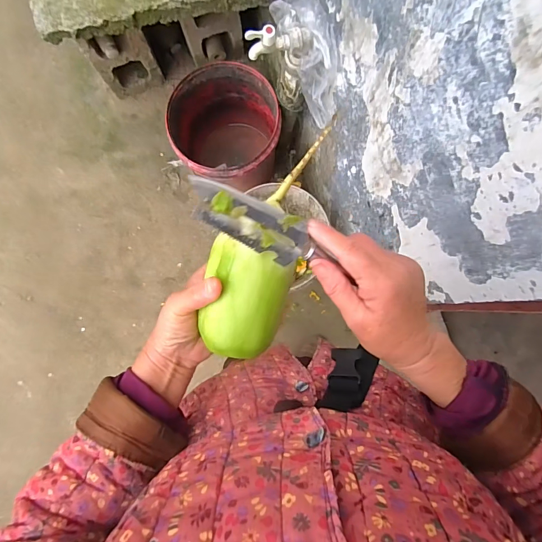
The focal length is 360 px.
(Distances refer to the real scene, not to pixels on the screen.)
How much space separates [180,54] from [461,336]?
140.7cm

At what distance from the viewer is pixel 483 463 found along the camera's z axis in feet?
1.041

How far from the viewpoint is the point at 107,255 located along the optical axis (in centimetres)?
129.7

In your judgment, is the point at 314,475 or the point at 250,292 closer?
the point at 314,475

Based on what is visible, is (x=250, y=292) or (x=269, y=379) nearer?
(x=250, y=292)

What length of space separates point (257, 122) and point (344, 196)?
0.510 m

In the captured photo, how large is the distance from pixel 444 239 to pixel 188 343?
1.478 feet

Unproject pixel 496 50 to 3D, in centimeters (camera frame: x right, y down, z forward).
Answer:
(24.3, -23.7, 38.4)

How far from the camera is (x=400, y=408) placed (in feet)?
1.288

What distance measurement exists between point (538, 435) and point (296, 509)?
22.9 centimetres

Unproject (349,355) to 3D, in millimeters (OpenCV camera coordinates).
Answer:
(90, 97, 419)

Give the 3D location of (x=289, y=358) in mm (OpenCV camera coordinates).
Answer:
(23, 106, 442)

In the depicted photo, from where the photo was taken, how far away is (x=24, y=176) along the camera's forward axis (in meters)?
1.298

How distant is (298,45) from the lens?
73.4 cm

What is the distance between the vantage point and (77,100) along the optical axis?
4.369 ft

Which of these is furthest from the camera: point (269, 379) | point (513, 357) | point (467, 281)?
point (513, 357)

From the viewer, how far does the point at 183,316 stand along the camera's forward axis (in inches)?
13.41

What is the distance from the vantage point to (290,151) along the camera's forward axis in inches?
52.34

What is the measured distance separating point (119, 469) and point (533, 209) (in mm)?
497

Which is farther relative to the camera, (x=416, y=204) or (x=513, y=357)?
(x=513, y=357)

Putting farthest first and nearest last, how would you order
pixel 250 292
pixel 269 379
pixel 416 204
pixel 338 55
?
pixel 338 55, pixel 416 204, pixel 269 379, pixel 250 292

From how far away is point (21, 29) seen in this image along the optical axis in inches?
51.77

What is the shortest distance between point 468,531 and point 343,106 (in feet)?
2.648
